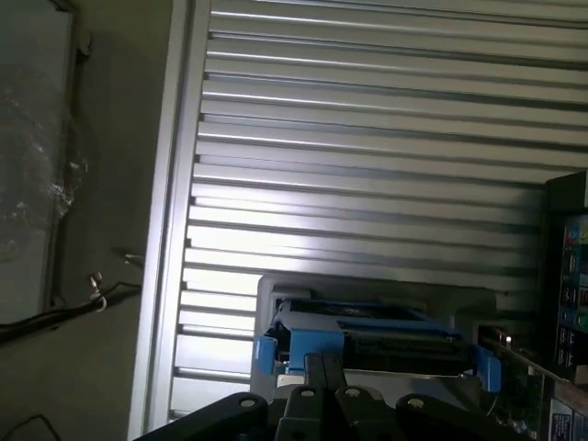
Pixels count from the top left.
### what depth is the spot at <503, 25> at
Looks like 33.8 cm.

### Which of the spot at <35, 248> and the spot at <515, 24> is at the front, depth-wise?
Pretty sure it's the spot at <515, 24>.

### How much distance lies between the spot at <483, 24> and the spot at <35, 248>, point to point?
120.6 cm or so.

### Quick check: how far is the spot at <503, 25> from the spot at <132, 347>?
Somewhere around 124.1 cm.

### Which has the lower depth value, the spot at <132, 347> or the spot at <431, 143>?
Pretty sure it's the spot at <431, 143>.

